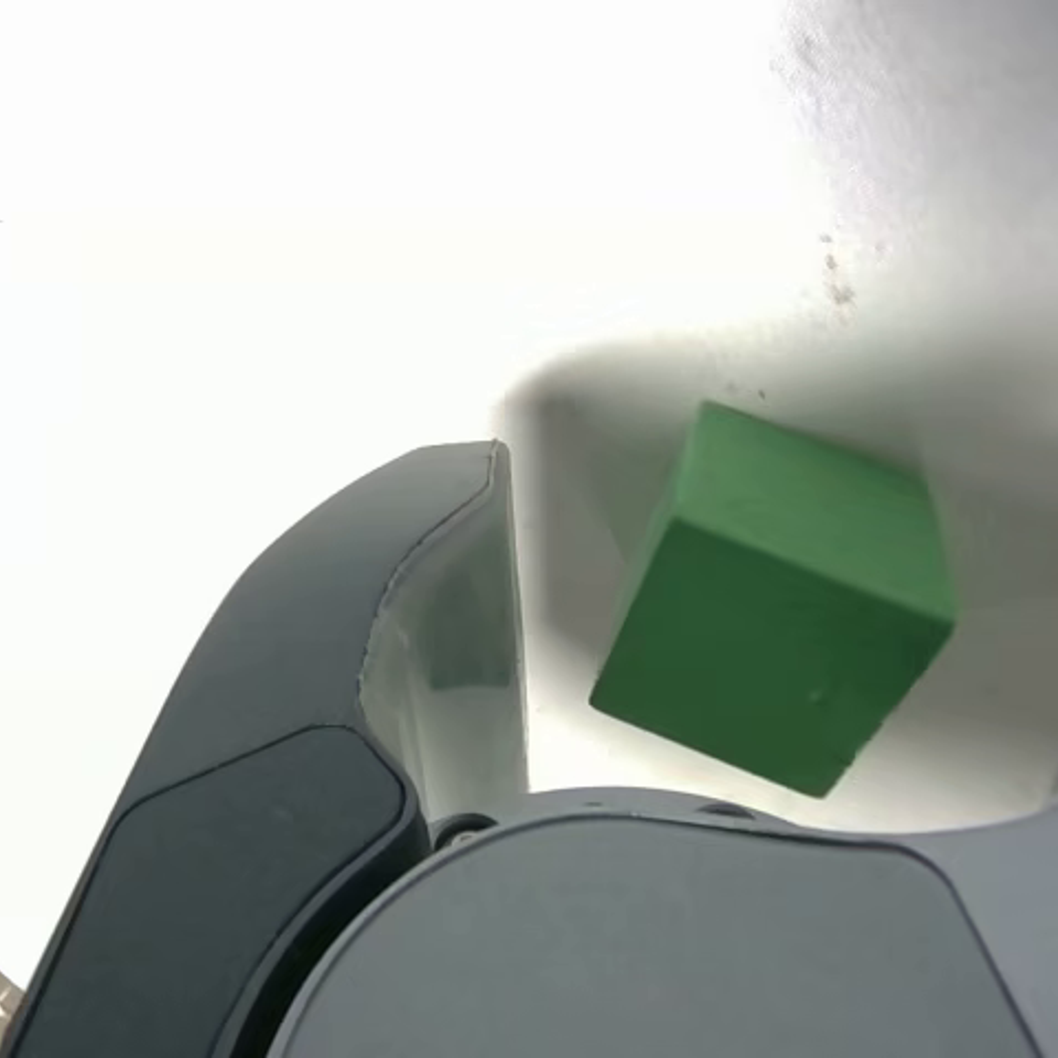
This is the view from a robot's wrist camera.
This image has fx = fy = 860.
Looking at the picture, what's the actual width of the green cube at 783,598?
Answer:
1.6 inches.
